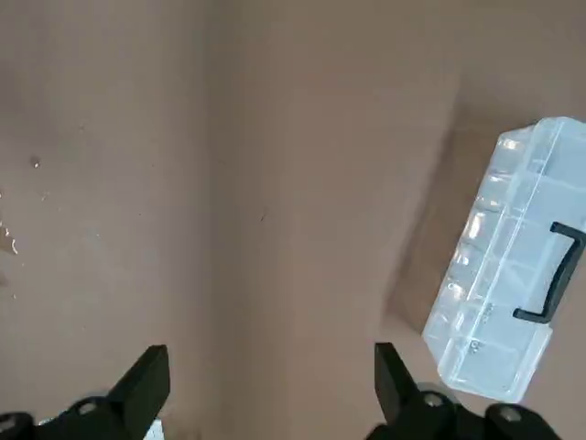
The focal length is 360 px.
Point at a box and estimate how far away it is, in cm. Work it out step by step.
Position in the image: (509, 307)
Opposite edges: (463, 392), (571, 119)
Apparent size = √((571 - 463)² + (392 - 119)²) = 294 px
Physical size ≈ 37.3 cm
Distance = focal length × physical size / apparent size = 360 × 37.3 / 294 = 45.7 cm
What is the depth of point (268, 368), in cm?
59.6
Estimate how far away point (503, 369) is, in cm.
48.2
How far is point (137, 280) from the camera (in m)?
0.579
